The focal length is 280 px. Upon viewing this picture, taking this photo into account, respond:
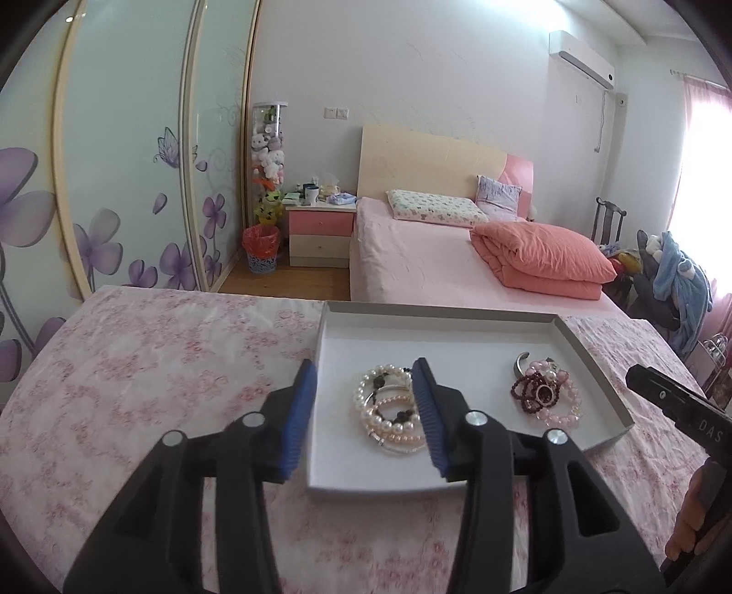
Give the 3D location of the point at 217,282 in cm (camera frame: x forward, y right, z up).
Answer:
(165.1, -95.4, 10.2)

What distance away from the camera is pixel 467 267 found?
1.241 m

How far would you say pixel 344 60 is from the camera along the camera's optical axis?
59.03 inches

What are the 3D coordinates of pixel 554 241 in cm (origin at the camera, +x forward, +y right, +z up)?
(107.2, 88.1, 26.2)

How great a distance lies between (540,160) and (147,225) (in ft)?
9.398

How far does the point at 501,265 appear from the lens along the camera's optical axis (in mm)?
1211

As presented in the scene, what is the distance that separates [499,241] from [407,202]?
72.1cm

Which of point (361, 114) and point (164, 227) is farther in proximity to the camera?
point (361, 114)

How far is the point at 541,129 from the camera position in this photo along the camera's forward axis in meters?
1.786

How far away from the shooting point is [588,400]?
0.241 m

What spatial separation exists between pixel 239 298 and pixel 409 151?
1914 millimetres

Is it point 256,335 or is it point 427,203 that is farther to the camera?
point 427,203

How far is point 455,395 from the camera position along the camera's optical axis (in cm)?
9.1

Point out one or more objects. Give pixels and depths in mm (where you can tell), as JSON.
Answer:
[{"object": "silver cuff", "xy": [521, 357], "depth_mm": 294}, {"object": "shallow grey-white tray", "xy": [438, 338], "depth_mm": 322}, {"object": "nightstand", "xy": [320, 228], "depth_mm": 1840}, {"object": "floral cloth", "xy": [137, 365], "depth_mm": 227}, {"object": "flowered wardrobe", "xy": [114, 182]}, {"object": "pink bed", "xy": [435, 260], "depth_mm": 1261}]

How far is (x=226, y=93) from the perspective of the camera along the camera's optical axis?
1.260 meters

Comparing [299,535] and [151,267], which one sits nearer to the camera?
[299,535]

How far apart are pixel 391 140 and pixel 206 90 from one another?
1313 millimetres

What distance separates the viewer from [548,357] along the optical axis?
306mm
